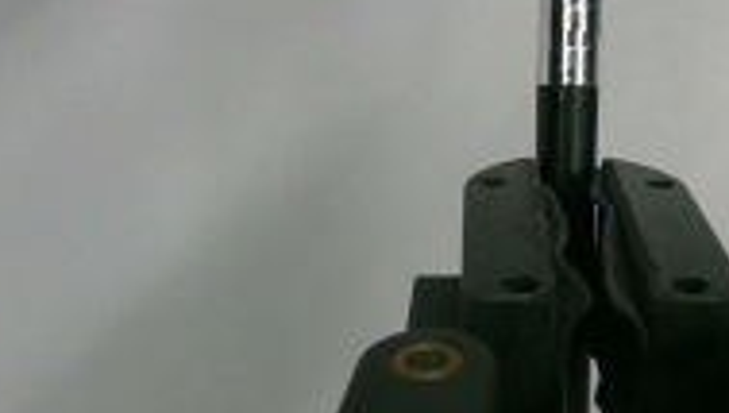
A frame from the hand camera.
- Estimate how far from the lens the spot at pixel [5, 202] is. Roughly is fine. Tell me briefly.
- Approximately 15cm.
- Camera-to-spot at pixel [298, 67] range? Roughly is fine. Tell me briefly.
- I'd estimate 16cm.
- The spot at pixel [171, 133] is how far from the camera? Roughly is fine. Tell me briefly.
- The camera is 15cm from the spot at pixel [171, 133].
- how far is the spot at pixel [298, 67] from the spot at pixel [171, 218] in real life
Roughly is fine. Tell me briefly.
- The distance is about 4cm.
- The spot at pixel [171, 133] from the spot at pixel [133, 28], distance? Roughly is fine. Tell me briefly.
- Looks like 2cm.
- depth of the spot at pixel [133, 28]
Roughly is fine. Tell me briefly.
- 16cm, roughly.
- Camera distance of the spot at pixel [395, 287]? Roughly is fine. Tell me briefly.
- About 15cm from the camera.
